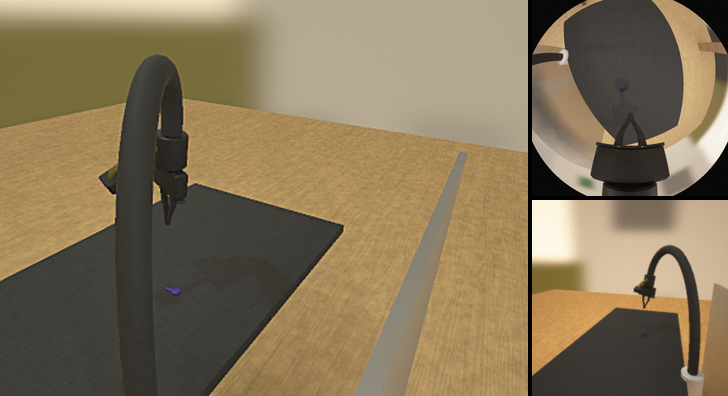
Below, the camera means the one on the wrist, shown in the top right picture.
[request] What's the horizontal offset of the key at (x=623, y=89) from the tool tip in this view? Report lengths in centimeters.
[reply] From here, 3.5 centimeters to the left.
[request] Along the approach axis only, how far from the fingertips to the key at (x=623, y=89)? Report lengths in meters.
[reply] About 0.172 meters along the axis.
